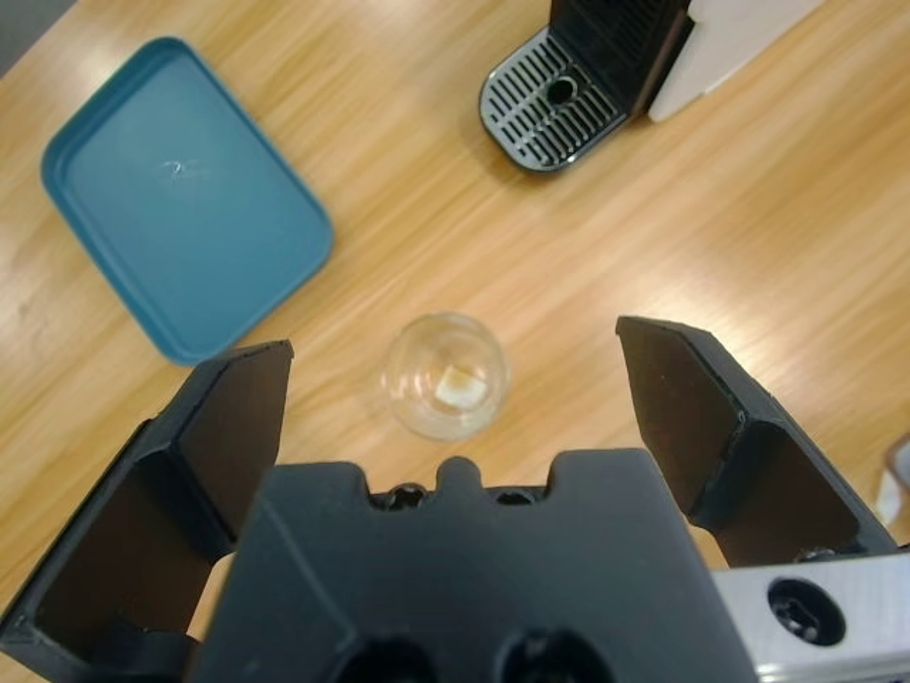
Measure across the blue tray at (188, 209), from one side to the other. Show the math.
True size ≈ 16.8 cm
Edge pixels: (100, 266), (262, 135)
Size in pixels = sqrt((262 - 100)^2 + (266 - 135)^2) = 208 px
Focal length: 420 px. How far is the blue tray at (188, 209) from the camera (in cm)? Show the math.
Distance = focal length * true size / size in pixels = 420 * 16.8 / 208 = 33.9 cm
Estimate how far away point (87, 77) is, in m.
0.342
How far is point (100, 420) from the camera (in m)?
0.339
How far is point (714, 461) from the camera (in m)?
0.080
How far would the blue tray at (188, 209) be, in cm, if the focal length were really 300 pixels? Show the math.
Distance = focal length * true size / size in pixels = 300 * 16.8 / 208 = 24.2 cm
